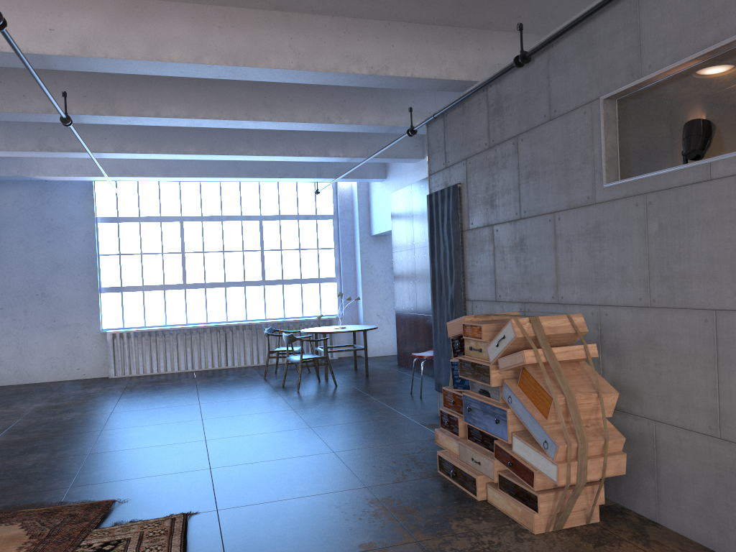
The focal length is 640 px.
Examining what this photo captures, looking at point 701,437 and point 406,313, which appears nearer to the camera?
point 701,437

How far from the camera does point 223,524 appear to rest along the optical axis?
4.23m

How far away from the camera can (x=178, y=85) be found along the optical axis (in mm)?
7041

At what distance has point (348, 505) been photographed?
4476mm

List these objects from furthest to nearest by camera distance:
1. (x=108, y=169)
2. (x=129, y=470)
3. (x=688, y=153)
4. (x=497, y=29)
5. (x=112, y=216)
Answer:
(x=112, y=216) > (x=108, y=169) > (x=497, y=29) > (x=129, y=470) > (x=688, y=153)

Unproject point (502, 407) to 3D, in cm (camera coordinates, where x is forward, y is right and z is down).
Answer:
(421, 71, 78)

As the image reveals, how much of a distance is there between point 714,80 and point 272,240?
10410 mm

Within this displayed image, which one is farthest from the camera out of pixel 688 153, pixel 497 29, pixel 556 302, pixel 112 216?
pixel 112 216

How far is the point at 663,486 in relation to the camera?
386 cm

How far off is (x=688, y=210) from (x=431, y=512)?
8.16 feet

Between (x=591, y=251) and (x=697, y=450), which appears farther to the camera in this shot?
(x=591, y=251)

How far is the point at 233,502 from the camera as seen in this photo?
15.3 ft

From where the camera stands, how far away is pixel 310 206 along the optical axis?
521 inches

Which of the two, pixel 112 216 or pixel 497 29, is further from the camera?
pixel 112 216

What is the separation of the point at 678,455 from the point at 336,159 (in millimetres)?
7286

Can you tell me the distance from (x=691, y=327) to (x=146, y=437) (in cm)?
560

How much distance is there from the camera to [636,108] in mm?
4076

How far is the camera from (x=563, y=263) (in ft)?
15.6

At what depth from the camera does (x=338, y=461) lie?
18.3 feet

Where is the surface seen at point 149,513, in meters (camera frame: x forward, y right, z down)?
(4.50, -1.74, 1.58)

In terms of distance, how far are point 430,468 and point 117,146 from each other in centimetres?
634

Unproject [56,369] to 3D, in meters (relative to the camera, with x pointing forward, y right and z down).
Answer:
(11.63, -6.19, 1.45)

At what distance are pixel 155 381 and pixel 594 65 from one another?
9.25 m
